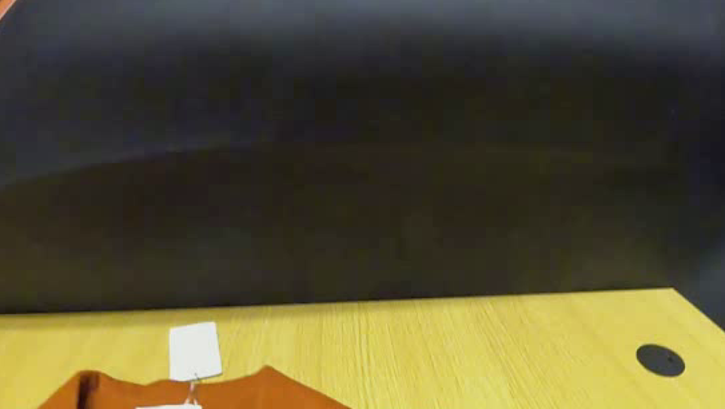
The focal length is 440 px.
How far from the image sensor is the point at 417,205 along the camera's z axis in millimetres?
359

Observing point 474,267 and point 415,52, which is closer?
point 415,52

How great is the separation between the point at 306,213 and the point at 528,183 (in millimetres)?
192

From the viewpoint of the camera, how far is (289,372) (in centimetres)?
32.8

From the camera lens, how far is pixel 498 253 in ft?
1.276

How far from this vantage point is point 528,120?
0.328m

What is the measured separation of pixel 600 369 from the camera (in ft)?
0.995

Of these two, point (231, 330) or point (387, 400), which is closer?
point (387, 400)

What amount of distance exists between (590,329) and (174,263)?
1.385 feet

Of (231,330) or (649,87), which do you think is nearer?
(649,87)

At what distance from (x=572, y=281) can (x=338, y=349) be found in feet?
0.859

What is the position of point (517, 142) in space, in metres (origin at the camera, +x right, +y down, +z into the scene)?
(0.123, -0.062, 0.337)

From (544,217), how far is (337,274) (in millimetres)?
202

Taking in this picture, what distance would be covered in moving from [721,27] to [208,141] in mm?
466

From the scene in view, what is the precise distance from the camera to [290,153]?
34.1 centimetres

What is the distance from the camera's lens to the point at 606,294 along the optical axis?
1.398 ft

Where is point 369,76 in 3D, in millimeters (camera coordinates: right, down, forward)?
(-2, -109, 314)

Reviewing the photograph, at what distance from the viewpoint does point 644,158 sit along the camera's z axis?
0.341 meters

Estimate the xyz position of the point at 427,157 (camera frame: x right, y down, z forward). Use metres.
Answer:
(0.050, -0.043, 0.340)

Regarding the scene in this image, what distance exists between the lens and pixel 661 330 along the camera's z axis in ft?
1.165

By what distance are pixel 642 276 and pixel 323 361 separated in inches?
14.76
